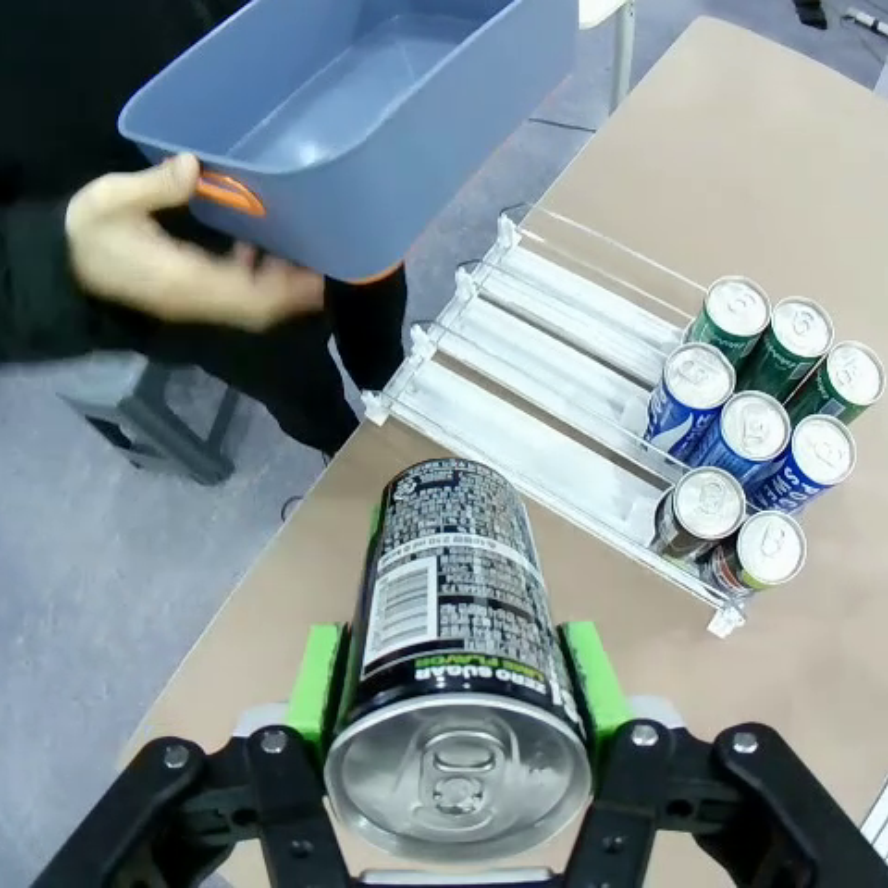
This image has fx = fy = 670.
**Is the blue can @ x=696, y=387 narrow enough for a parallel gripper with a 70mm stroke? Yes or no?**
yes

**Considering the location of the dark cylindrical can @ x=703, y=509, what displacement along the camera's left/right, up/down and forward/back would the blue can @ x=696, y=387 need to reach it? Use mm.**
1mm right, 85mm down, 12mm back

